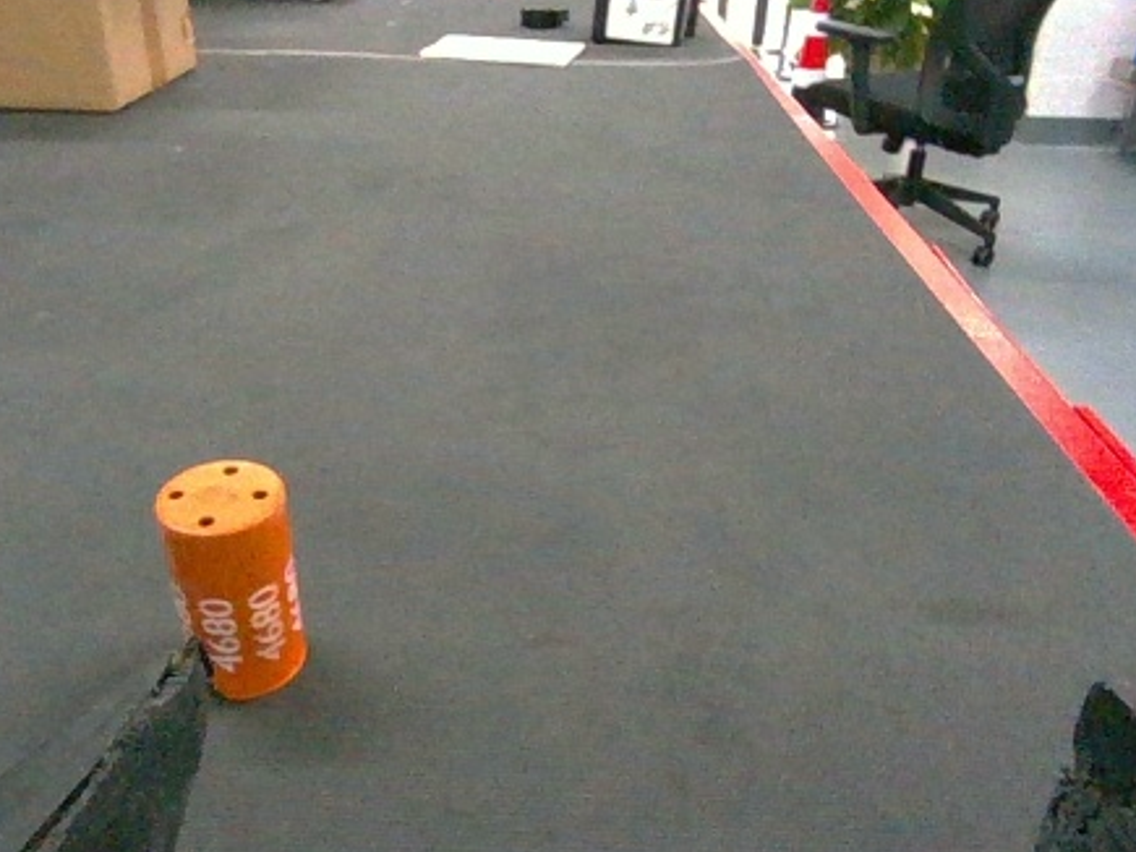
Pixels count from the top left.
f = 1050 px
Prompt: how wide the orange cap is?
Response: around 4.3 centimetres

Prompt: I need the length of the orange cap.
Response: around 8.9 centimetres

